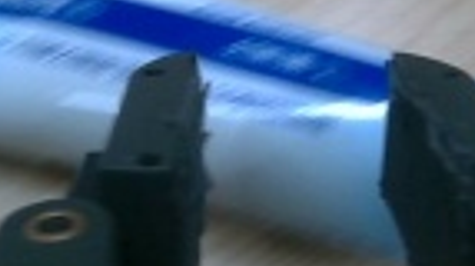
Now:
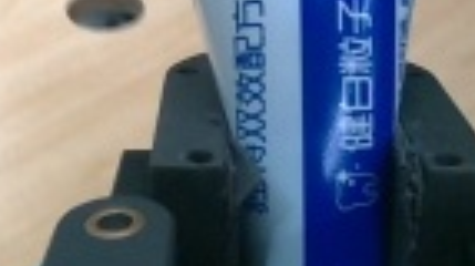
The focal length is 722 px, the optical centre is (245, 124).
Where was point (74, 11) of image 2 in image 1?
out of view
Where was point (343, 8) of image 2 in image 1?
moved
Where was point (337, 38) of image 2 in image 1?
moved
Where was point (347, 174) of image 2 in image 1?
moved
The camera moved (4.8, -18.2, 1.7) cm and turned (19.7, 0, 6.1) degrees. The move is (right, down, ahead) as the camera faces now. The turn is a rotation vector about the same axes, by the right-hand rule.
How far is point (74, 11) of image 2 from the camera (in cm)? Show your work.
Same point in image 1: out of view, so can't triangulate
Estimated depth ≈ 45.6 cm
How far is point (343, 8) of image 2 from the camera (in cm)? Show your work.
Same point in image 1: it moved, so can't triangulate
Estimated depth ≈ 8.5 cm
